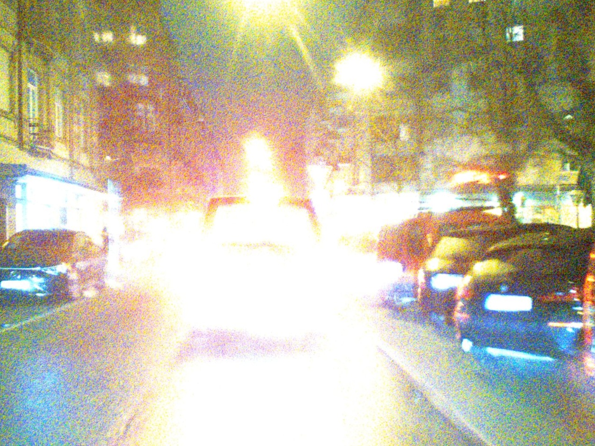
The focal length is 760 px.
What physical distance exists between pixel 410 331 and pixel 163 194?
51306 mm

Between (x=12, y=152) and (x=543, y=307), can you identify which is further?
(x=12, y=152)

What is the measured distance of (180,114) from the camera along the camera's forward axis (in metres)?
74.5

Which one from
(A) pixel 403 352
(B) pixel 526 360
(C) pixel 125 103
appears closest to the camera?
(B) pixel 526 360

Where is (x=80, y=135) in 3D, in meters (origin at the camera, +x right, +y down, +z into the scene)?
(-9.73, -3.75, 33.93)

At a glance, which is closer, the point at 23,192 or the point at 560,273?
the point at 560,273

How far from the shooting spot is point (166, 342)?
1041 centimetres

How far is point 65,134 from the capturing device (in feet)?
106

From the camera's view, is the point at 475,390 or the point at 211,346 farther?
the point at 211,346

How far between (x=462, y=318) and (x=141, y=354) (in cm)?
400

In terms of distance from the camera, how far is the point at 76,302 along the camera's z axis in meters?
15.8

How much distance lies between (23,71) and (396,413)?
73.9ft

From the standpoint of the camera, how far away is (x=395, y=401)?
7.18 metres

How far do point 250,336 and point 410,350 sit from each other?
2.07 meters

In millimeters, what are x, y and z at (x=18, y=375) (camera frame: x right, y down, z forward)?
(-2916, 1516, 7848)

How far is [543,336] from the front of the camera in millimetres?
7558

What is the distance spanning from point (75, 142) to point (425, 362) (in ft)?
88.9

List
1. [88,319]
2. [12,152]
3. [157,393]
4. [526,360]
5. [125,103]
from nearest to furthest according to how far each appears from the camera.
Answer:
[157,393] → [526,360] → [88,319] → [12,152] → [125,103]

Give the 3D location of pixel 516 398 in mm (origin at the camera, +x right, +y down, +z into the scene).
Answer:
(2020, 1541, 7057)

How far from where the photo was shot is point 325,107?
26.4m

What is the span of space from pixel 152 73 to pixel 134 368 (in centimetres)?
5568

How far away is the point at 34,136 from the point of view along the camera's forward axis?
2807 cm

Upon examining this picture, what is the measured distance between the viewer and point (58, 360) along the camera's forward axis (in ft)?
28.9
